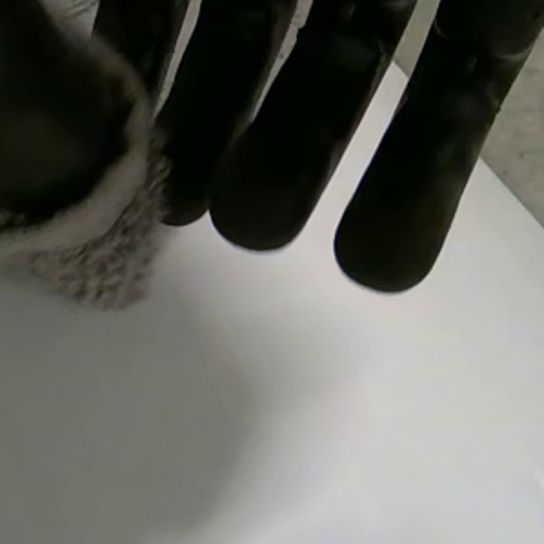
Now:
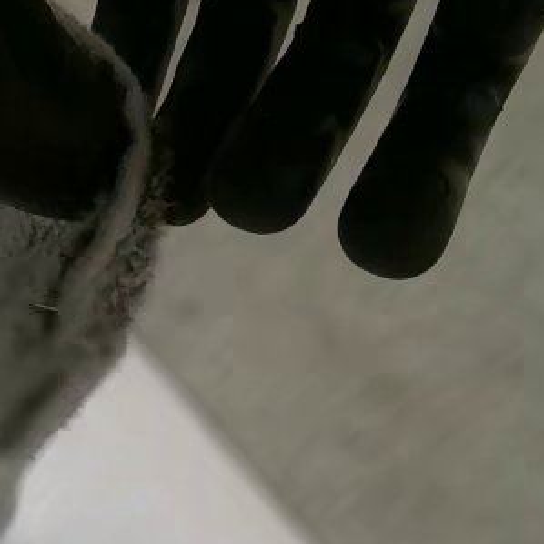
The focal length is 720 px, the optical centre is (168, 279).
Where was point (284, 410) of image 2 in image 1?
out of view
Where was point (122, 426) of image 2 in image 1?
[502, 237]
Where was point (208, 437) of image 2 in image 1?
out of view
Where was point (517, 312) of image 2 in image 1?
out of view
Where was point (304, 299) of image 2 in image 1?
out of view
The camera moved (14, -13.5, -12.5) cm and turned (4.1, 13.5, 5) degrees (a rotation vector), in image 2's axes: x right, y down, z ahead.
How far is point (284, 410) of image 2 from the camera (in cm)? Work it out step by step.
In image 1: out of view, so can't triangulate
Estimated depth ≈ 69.4 cm
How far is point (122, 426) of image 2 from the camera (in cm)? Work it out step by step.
In image 1: (502, 237)
Lens distortion: small
Corrected for the turn = (502, 237) rotated by (-4.1, -13.5, -5) degrees = (310, 270)
Parallax in x = 310 − 122 = 188 px
Pixels from centre = 310 − 168 = 142 px
Depth = (focal length × move right − pixels from centre × move ahead) / parallax = (720 × 14 − 142 × (-12.5)) / 188 = (10080 − (-1775)) / 188 = 11855 / 188 = 63.1 cm
